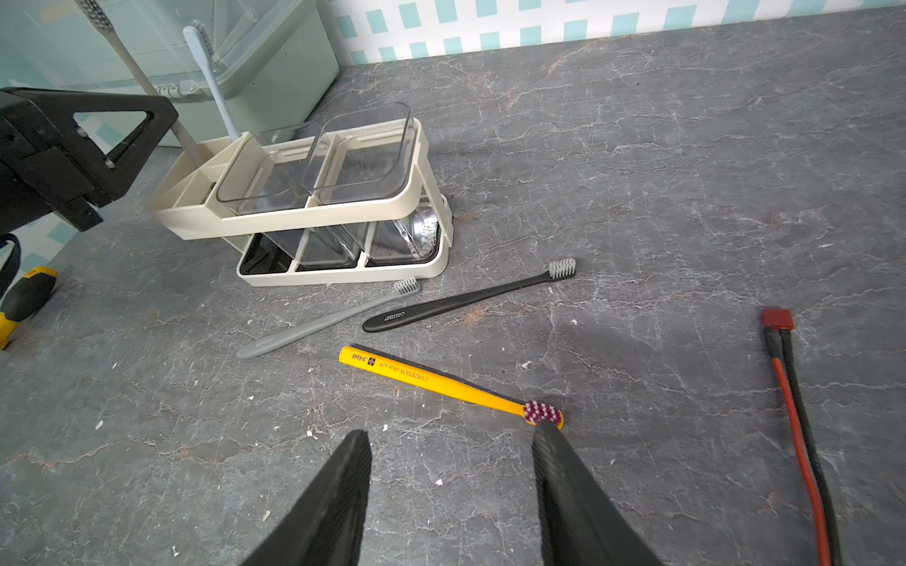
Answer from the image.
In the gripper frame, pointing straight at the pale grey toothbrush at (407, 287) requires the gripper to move down.
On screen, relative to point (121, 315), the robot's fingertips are lower.
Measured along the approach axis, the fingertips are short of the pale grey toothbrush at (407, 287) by 18.5 centimetres.
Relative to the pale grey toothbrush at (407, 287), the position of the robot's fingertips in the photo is lower.
